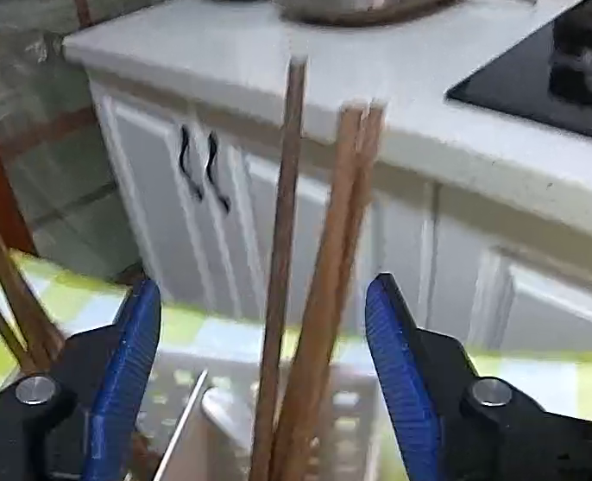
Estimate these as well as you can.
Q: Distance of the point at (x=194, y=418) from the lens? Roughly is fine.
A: The camera sees the point at (x=194, y=418) at a depth of 20 cm.
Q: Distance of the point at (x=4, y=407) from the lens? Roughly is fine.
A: The camera sees the point at (x=4, y=407) at a depth of 8 cm.
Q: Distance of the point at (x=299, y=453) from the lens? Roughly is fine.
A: The camera sees the point at (x=299, y=453) at a depth of 18 cm.
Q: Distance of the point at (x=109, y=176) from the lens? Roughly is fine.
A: The camera sees the point at (x=109, y=176) at a depth of 132 cm.
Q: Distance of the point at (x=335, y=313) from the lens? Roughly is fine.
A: The camera sees the point at (x=335, y=313) at a depth of 17 cm.
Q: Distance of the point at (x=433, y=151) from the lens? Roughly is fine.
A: The camera sees the point at (x=433, y=151) at a depth of 44 cm.
